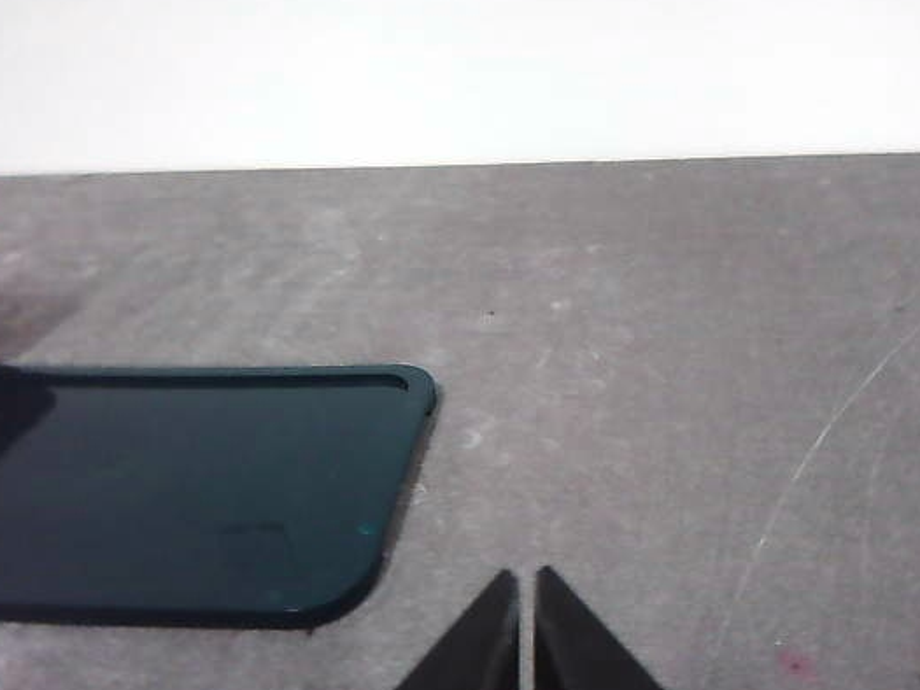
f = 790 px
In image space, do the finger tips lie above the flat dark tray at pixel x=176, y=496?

No.

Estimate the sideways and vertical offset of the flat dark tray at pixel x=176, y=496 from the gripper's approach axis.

Left 0.144 m and down 0.082 m.

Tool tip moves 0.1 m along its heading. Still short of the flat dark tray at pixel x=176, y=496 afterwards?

Yes.

